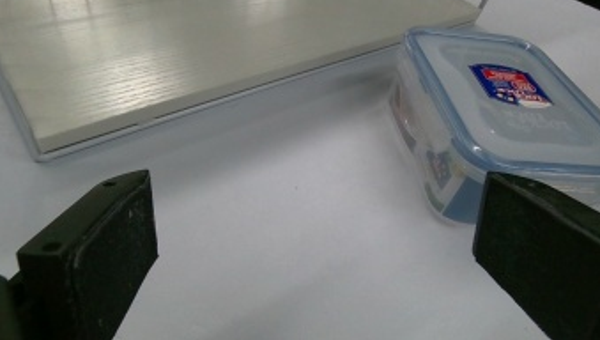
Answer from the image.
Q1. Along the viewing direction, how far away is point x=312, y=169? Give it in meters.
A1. 0.220

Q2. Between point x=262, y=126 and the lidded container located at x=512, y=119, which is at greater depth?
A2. point x=262, y=126

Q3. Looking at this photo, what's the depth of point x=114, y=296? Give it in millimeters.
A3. 77

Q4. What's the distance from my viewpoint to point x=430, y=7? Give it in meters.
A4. 0.371

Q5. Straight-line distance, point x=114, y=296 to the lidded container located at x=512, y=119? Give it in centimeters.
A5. 18.5

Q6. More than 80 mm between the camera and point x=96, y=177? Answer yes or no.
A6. yes

